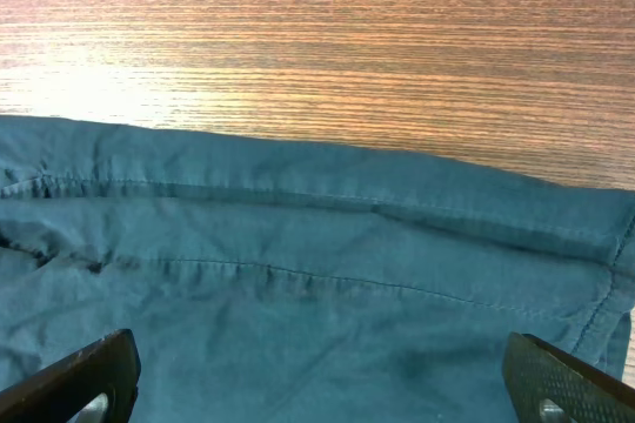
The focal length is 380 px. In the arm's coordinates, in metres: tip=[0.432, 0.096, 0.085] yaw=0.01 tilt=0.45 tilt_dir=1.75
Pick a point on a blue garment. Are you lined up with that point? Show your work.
Blue garment: at (321, 274)
Going straight down, the gripper lands at: (344, 286)
Offset right in the image ≈ -0.011 m
Offset up in the image ≈ 0.005 m
Image right, in the arm's axes = (cos(yaw), sin(yaw)) = (cos(0.01), sin(0.01)) = (1.000, 0.010)
Image up, in the arm's axes = (-sin(yaw), cos(yaw)) = (-0.010, 1.000)
Move = offset right × image right + offset up × image up = -0.011 × (1.000, 0.010) + 0.005 × (-0.010, 1.000) = (-0.011, 0.005) m
Target = tip + move = (0.432, 0.096) + (-0.011, 0.005) = (0.421, 0.101) m
Distance to move = √((-0.011)² + 0.005²) = 0.012 m
Lined up (within 0.02 m)? 0.012 < 0.02, so yes
